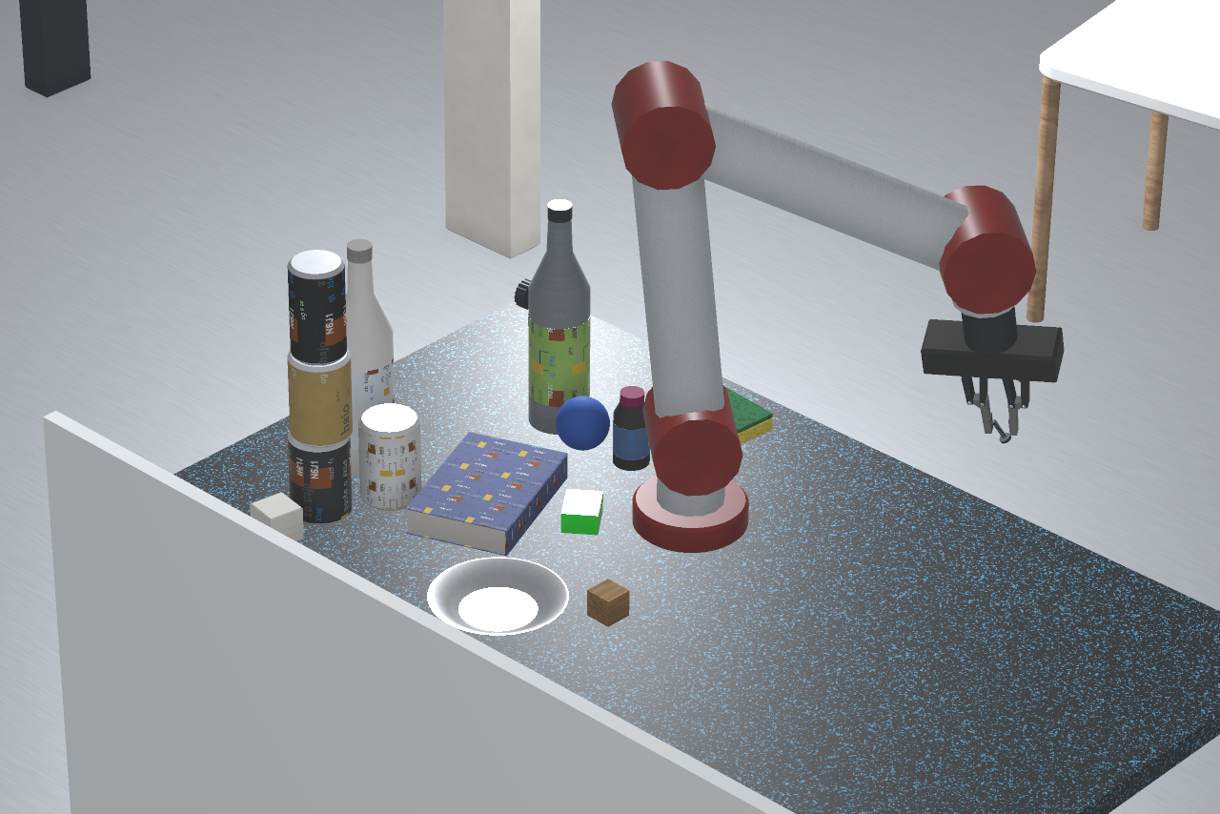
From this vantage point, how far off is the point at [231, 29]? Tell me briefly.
Depth: 7.51 meters.

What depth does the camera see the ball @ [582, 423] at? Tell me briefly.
5.06 meters, roughly.

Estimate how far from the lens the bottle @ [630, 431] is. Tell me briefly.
5.03 meters.

